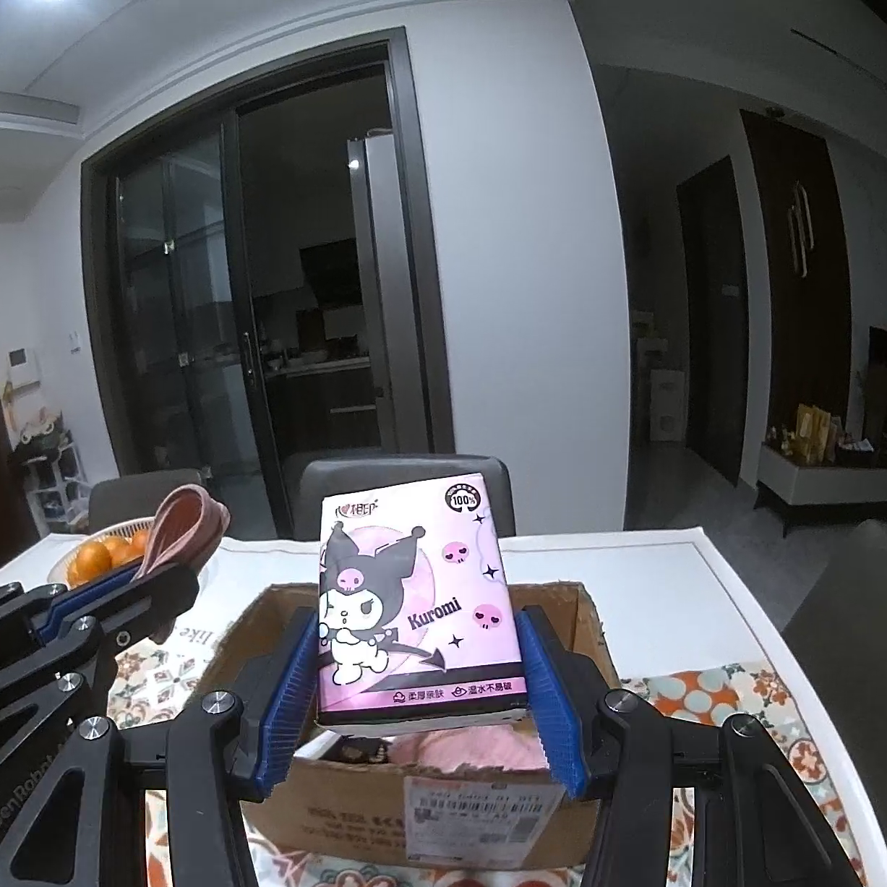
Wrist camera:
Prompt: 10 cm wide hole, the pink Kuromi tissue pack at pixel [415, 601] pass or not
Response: yes

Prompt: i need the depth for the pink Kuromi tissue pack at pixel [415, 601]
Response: around 0.111 m

